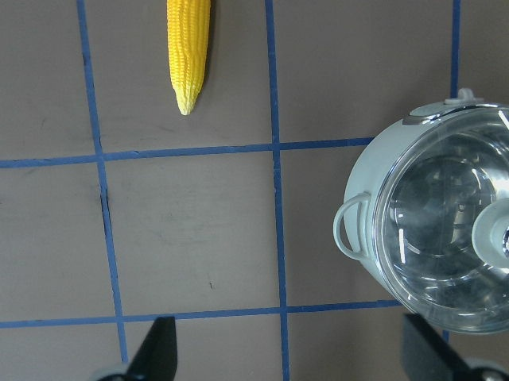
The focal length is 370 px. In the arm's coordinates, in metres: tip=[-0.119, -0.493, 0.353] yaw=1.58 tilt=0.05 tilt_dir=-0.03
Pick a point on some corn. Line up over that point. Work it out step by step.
Corn: at (188, 15)
Going straight down, the gripper lands at: (266, 194)
Offset right in the image ≈ -0.092 m
Offset up in the image ≈ 0.221 m
Image right, in the arm's axes = (cos(yaw), sin(yaw)) = (cos(1.58), sin(1.58)) = (-0.009, 1.000)
Image up, in the arm's axes = (-sin(yaw), cos(yaw)) = (-1.000, -0.009)
Move = offset right × image right + offset up × image up = -0.092 × (-0.009, 1.000) + 0.221 × (-1.000, -0.009) = (-0.220, -0.094) m
Target = tip + move = (-0.119, -0.493) + (-0.220, -0.094) = (-0.339, -0.587) m
Length of the move = √((-0.220)² + (-0.094)²) = 0.239 m
Lined up to begin with (within 0.02 m)? 0.239 ≥ 0.02, so no
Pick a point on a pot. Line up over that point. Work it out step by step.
Pot: at (425, 209)
Going straight down, the gripper lands at: (266, 194)
Offset right in the image ≈ 0.201 m
Offset up in the image ≈ -0.015 m
Image right, in the arm's axes = (cos(yaw), sin(yaw)) = (cos(1.58), sin(1.58)) = (-0.009, 1.000)
Image up, in the arm's axes = (-sin(yaw), cos(yaw)) = (-1.000, -0.009)
Move = offset right × image right + offset up × image up = 0.201 × (-0.009, 1.000) + (-0.015) × (-1.000, -0.009) = (0.013, 0.201) m
Target = tip + move = (-0.119, -0.493) + (0.013, 0.201) = (-0.106, -0.292) m
Length of the move = √(0.013² + 0.201²) = 0.201 m
Lined up to begin with (within 0.02 m)? 0.201 ≥ 0.02, so no
